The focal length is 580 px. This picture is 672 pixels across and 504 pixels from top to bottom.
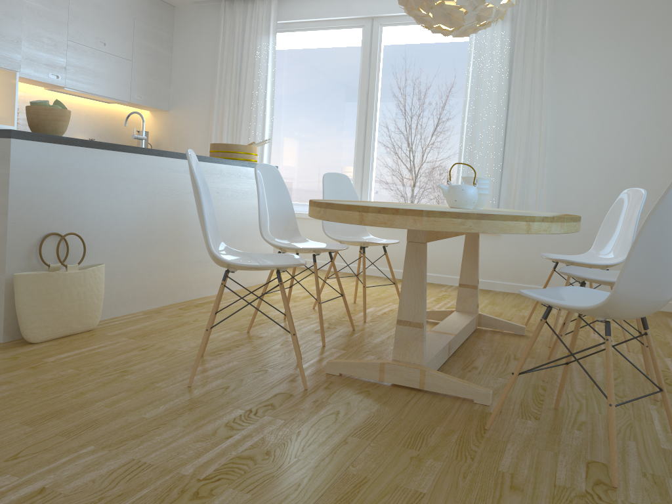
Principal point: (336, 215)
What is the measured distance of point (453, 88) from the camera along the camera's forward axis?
530 centimetres

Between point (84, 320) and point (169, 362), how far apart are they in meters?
0.65

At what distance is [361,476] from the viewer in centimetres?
158

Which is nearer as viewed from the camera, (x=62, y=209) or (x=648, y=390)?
(x=648, y=390)

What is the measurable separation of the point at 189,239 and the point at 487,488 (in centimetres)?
265

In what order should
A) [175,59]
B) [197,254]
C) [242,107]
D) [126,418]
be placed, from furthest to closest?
[175,59]
[242,107]
[197,254]
[126,418]

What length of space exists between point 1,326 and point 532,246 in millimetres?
3957

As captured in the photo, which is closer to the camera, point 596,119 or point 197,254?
point 197,254

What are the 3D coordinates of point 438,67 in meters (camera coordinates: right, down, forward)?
(0.95, -1.36, 5.35)

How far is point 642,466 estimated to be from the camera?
1.74 meters

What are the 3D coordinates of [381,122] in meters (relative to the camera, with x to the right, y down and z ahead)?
(0.44, -0.89, 5.58)

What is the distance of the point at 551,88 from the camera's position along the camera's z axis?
16.0 ft

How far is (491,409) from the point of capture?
215 cm

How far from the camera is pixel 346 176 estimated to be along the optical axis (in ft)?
13.2

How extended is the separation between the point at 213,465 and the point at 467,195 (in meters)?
1.59

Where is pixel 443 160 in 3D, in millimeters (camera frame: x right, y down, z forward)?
(993, -505, 5342)

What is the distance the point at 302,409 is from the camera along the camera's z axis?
2025 millimetres

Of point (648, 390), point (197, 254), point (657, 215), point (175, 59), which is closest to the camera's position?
point (657, 215)

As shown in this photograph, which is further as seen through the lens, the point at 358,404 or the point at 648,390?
the point at 648,390

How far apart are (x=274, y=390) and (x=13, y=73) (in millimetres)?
3735

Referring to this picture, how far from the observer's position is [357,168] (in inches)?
222

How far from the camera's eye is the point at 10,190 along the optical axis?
101 inches

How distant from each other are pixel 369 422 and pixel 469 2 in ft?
6.28
